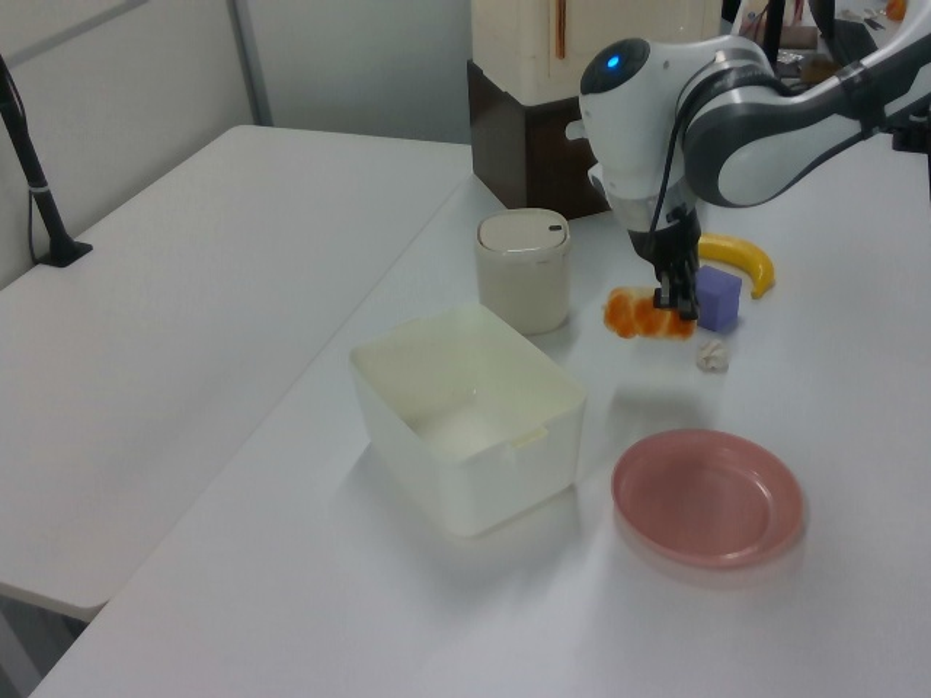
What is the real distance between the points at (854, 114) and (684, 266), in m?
0.277
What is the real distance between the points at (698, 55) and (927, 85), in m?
0.192
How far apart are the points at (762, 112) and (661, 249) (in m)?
0.223
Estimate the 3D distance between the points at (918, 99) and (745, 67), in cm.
14.5
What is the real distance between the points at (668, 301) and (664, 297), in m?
0.007
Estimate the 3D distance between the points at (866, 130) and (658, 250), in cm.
24.9
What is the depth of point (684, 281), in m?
1.009
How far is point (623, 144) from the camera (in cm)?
83.4
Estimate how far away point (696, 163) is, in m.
0.774
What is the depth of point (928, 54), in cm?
71.3
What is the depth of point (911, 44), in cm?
71.6
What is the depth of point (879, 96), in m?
0.729
